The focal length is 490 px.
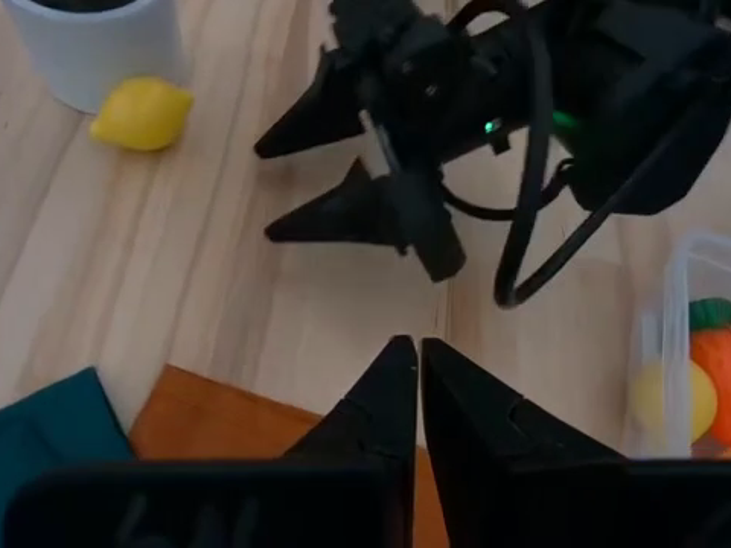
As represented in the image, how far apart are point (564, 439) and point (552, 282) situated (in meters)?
0.300

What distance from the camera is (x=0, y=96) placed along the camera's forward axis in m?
0.325

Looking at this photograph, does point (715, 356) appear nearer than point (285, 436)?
No

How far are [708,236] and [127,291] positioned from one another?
35.5cm

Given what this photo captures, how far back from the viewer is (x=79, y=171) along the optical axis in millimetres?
311

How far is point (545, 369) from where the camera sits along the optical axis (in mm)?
311

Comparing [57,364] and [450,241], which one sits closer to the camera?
[450,241]

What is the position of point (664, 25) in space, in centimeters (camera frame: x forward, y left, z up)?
(18.4, -11.3, 9.4)

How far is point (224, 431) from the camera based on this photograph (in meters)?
0.255

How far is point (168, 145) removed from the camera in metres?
0.332

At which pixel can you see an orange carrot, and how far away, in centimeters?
(730, 364), 28.9 centimeters

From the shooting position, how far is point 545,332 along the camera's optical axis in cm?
32.3

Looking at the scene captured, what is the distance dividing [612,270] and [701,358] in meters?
0.086

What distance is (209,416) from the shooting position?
0.842 ft

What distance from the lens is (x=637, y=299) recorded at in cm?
35.1

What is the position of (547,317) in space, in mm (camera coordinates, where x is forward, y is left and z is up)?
(329, -122, -29)

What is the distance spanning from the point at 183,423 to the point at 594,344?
25.9 cm

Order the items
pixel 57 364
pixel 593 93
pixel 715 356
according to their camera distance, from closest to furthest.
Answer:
1. pixel 593 93
2. pixel 57 364
3. pixel 715 356
